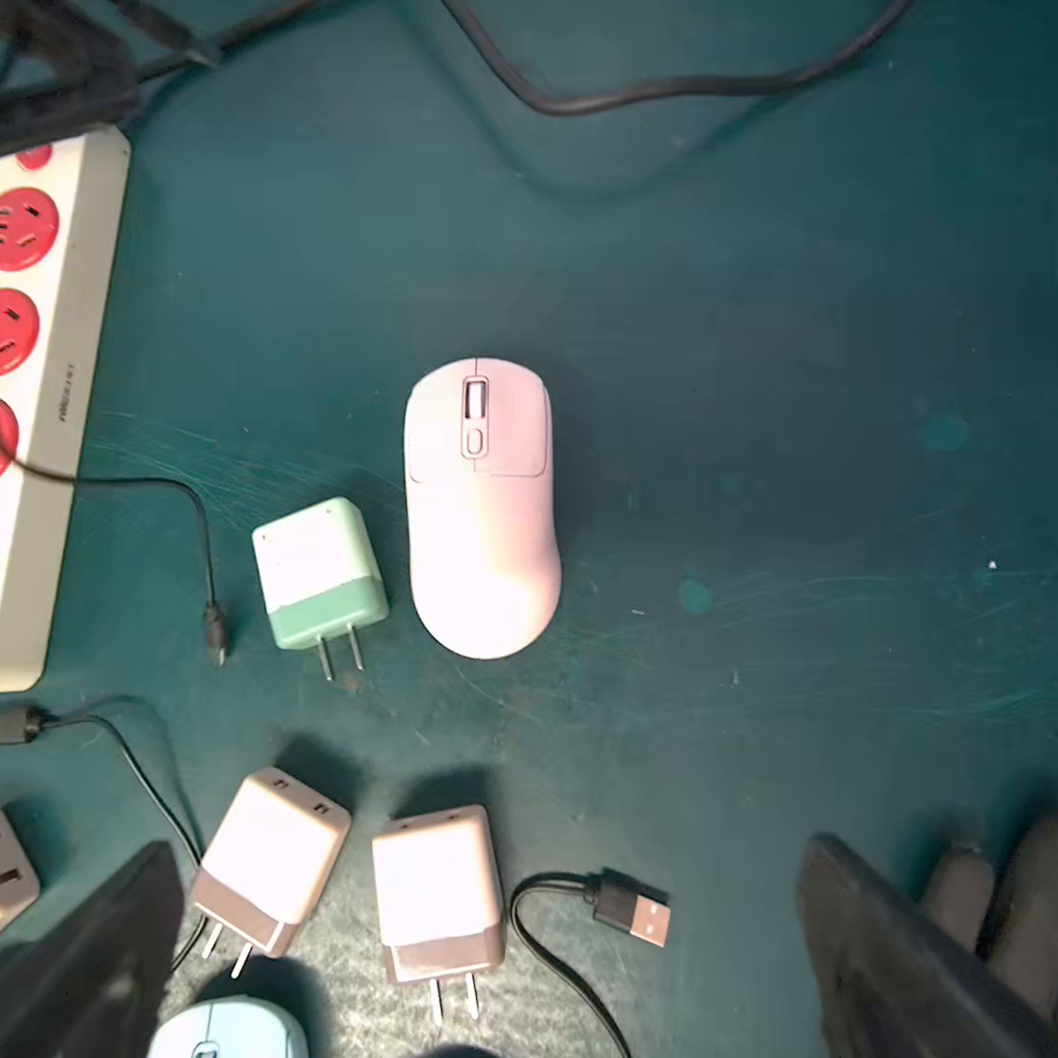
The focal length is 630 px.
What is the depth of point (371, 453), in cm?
27.9
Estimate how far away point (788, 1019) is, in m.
0.227
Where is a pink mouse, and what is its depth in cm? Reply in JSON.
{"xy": [478, 408], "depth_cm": 24.6}
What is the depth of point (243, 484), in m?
0.281
